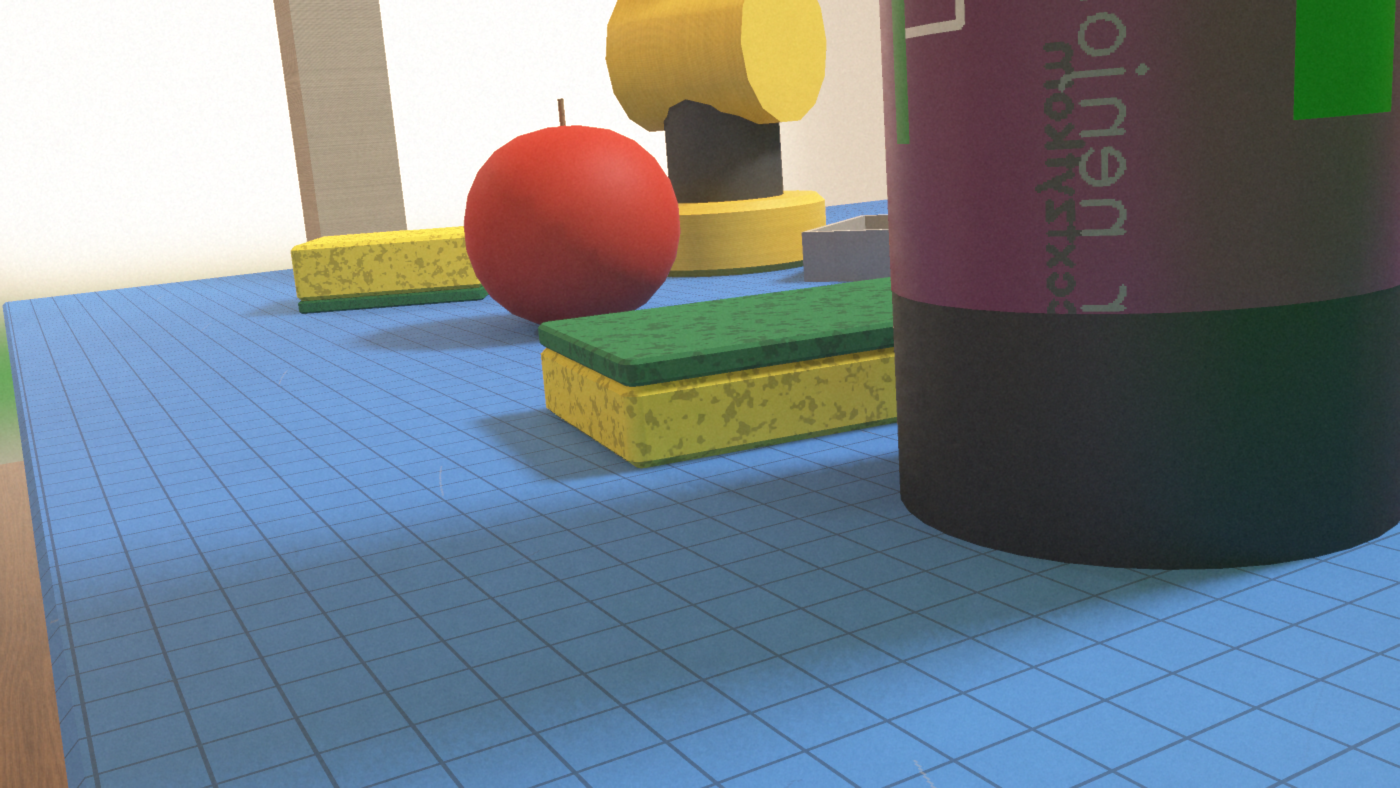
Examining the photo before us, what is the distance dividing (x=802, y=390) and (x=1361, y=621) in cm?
13.4

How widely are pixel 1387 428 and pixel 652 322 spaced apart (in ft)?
0.56

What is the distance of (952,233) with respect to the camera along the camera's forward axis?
19.9 centimetres

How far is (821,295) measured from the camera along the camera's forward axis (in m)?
0.34

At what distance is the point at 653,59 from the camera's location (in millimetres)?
607

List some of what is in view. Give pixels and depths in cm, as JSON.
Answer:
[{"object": "sponge", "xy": [725, 371], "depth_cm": 27.2}]

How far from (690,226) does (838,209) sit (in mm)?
411

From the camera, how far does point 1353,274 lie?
18.3cm

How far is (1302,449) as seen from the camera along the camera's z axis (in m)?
0.19

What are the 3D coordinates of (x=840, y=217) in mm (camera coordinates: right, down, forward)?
(103, -130, 910)

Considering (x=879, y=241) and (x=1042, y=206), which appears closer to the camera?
(x=1042, y=206)

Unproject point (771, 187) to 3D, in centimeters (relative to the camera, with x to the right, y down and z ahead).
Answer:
(3.6, -10.4, 62.5)

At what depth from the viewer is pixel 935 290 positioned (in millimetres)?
205

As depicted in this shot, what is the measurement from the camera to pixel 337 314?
57.2cm

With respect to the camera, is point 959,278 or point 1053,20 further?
point 959,278

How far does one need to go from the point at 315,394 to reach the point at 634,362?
0.16 m

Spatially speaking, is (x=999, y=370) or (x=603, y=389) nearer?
(x=999, y=370)

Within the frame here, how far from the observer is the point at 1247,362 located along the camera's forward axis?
0.18 meters
